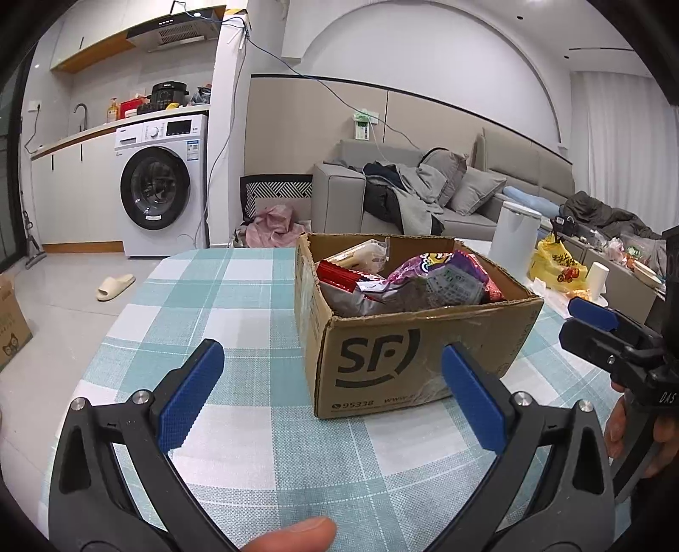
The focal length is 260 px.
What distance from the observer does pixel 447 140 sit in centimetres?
263.9

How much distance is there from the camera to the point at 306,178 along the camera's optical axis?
2.57m

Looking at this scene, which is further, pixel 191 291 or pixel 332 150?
pixel 332 150

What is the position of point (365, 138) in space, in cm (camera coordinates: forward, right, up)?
(256.5, 35.9, 136.7)

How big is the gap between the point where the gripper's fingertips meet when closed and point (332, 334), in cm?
5.9

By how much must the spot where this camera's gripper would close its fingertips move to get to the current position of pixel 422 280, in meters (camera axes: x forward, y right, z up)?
(0.093, 0.081, 0.022)

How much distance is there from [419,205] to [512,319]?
1.69 meters

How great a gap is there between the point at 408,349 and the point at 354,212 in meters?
1.47

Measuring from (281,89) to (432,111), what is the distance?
1.69 meters

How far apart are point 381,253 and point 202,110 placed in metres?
1.86

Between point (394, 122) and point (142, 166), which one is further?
point (394, 122)

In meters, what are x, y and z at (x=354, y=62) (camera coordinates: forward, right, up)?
(2.178, 0.241, 2.188)

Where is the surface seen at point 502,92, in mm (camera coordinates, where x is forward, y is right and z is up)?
(2379, 2301, 2339)

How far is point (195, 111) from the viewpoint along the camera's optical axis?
145.5cm

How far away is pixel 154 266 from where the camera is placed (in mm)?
1722

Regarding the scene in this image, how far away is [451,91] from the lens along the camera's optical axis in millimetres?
2374

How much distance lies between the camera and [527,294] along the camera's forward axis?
0.26 m

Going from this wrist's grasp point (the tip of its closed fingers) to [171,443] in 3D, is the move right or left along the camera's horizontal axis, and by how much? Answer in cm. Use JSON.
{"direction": "left", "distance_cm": 5.2}

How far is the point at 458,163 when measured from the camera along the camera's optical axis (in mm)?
2134

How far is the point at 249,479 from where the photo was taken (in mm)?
171

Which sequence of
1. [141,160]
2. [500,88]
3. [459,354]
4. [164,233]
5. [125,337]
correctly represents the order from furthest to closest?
[500,88]
[164,233]
[141,160]
[125,337]
[459,354]

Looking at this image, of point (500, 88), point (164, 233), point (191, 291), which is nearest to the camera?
point (191, 291)

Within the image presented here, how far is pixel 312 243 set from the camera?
367 mm

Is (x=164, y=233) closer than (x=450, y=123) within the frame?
Yes

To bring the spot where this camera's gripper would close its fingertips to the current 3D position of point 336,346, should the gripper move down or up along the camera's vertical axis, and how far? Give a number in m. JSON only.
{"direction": "down", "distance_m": 0.026}

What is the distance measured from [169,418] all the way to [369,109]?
2970 millimetres

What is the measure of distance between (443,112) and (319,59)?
60.32 inches
